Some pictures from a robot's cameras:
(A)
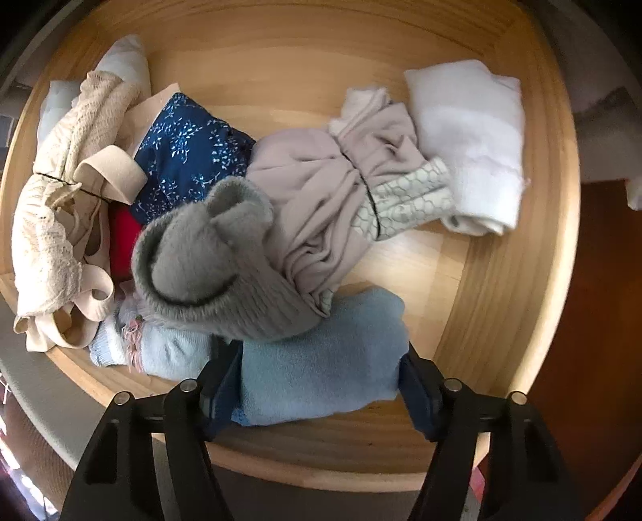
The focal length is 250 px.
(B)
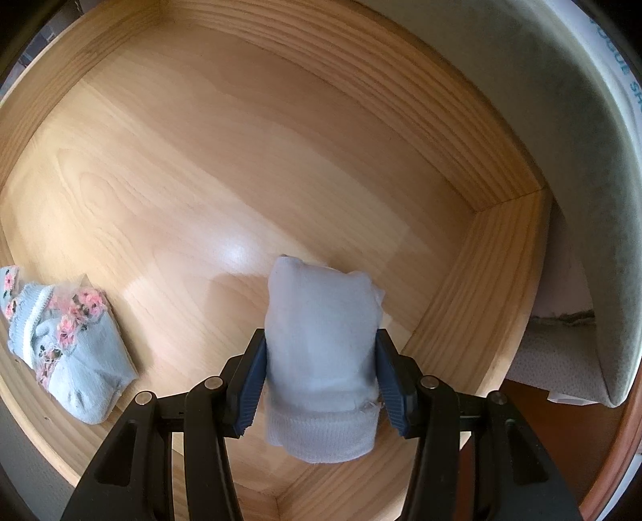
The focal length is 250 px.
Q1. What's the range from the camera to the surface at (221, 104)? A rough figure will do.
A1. The depth is 0.15 m.

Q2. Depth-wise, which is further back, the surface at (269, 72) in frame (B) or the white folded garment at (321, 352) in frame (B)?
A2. My answer is the surface at (269, 72) in frame (B).

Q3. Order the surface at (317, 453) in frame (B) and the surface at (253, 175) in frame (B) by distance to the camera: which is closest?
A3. The surface at (317, 453) in frame (B), by the look of it.

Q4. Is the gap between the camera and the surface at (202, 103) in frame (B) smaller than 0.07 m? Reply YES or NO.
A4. NO

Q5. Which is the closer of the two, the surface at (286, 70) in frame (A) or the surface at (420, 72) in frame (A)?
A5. The surface at (420, 72) in frame (A).

